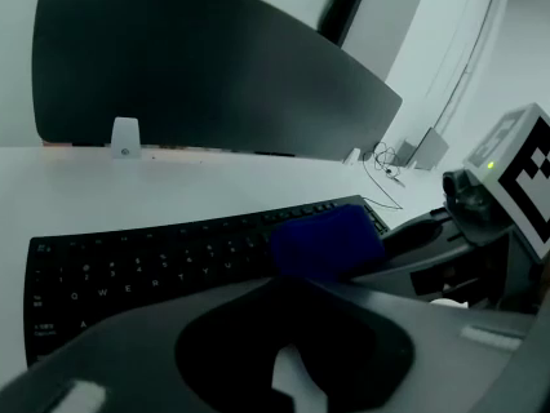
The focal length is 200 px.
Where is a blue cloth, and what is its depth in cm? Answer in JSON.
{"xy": [327, 245], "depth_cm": 14.7}
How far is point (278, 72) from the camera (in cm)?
29.4
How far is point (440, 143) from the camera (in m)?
1.067
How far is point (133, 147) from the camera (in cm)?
23.5
